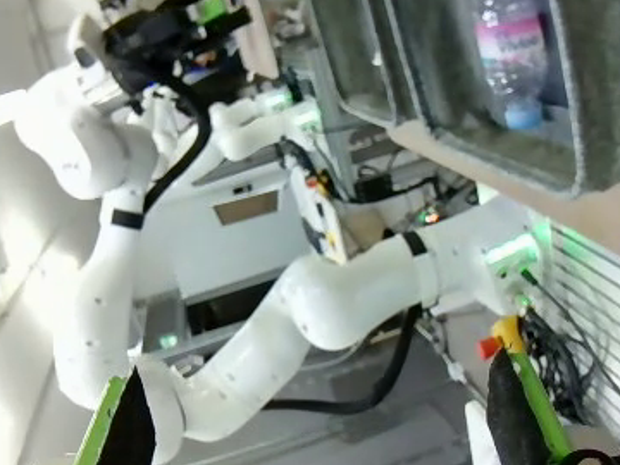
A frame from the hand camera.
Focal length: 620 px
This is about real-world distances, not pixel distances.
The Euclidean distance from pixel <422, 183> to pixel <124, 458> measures 246.0 cm.
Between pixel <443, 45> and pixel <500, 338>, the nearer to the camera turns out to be pixel <443, 45>.
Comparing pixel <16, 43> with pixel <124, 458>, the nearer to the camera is pixel <124, 458>.
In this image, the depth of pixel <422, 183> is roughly 251.9 cm.
